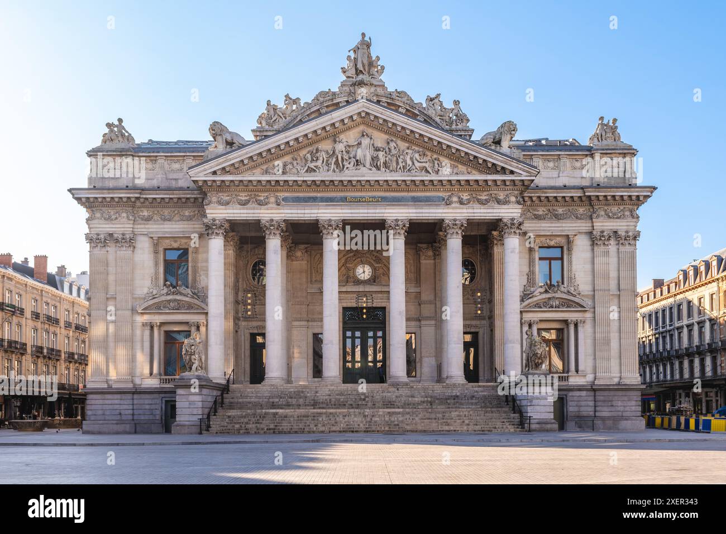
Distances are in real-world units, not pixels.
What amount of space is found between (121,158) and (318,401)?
18.3m

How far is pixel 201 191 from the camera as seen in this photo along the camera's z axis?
50406mm

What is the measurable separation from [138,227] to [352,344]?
13.9 m

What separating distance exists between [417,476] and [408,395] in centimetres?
2682

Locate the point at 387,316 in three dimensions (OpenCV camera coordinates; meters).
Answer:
(1.45, 2.89, 54.66)

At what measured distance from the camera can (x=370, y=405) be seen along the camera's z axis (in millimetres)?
44594

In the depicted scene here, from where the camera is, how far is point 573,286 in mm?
51906

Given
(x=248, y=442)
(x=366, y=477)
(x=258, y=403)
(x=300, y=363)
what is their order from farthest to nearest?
(x=300, y=363) > (x=258, y=403) > (x=248, y=442) > (x=366, y=477)

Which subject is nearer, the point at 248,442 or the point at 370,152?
the point at 248,442

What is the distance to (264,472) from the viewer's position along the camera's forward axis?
2038cm

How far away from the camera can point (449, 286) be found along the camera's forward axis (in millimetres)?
49062

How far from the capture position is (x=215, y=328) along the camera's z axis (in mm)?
48844

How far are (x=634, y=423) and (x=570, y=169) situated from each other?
1437 centimetres

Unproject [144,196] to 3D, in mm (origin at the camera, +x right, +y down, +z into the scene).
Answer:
(-12015, -3851, 51406)

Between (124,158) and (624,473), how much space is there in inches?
1539

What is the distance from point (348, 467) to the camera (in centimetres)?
2170

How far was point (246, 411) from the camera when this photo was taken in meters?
43.1

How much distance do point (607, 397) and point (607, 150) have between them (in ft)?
45.1

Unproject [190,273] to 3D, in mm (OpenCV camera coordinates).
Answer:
(-9542, 356, 51812)

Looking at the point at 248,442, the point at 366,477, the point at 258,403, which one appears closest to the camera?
the point at 366,477

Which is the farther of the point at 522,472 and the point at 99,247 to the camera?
the point at 99,247

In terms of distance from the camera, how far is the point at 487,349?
53.5 m

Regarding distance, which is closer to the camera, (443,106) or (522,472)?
(522,472)
